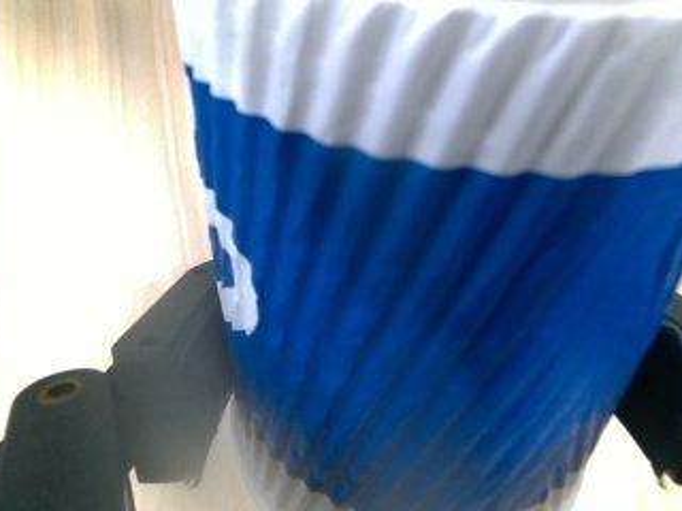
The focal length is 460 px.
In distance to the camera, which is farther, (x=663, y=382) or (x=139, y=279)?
(x=139, y=279)

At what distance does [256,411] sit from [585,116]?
6.0 centimetres

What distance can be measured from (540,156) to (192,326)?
0.054m

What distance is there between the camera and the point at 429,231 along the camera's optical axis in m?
0.046

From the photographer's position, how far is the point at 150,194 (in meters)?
0.221

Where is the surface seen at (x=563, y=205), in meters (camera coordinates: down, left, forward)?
(-0.005, -0.022, 0.044)

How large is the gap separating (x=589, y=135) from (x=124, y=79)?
0.249 m

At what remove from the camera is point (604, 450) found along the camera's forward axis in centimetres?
18.9

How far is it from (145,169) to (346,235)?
0.202 metres

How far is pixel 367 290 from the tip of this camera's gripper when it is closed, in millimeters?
62

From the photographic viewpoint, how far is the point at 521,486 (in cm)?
6.8

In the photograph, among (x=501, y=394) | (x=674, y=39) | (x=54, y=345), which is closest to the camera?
(x=674, y=39)

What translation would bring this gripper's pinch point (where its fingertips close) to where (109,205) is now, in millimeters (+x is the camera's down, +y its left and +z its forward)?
(-30, 122, 109)

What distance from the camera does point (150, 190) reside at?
22.2cm

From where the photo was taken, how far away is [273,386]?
0.217ft

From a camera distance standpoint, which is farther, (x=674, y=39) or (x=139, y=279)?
(x=139, y=279)

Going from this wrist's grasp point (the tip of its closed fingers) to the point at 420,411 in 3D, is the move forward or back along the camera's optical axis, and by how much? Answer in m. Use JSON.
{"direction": "back", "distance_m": 0.053}

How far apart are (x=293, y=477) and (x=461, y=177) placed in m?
0.055

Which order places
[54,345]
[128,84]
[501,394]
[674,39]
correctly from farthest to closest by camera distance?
[128,84], [54,345], [501,394], [674,39]

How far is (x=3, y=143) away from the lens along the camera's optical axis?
23.2 centimetres

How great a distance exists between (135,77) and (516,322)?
24.4 cm

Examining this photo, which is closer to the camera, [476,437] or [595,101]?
[595,101]

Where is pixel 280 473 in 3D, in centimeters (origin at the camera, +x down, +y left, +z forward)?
(3.5, 1.0, 7.4)

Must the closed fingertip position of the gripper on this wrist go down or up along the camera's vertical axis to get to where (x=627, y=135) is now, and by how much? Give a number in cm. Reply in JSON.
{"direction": "up", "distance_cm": 1.7}

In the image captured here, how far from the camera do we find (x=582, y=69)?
0.037 meters

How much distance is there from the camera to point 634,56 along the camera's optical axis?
1.42 inches

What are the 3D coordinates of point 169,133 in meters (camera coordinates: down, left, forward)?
(-0.060, 0.083, 0.229)
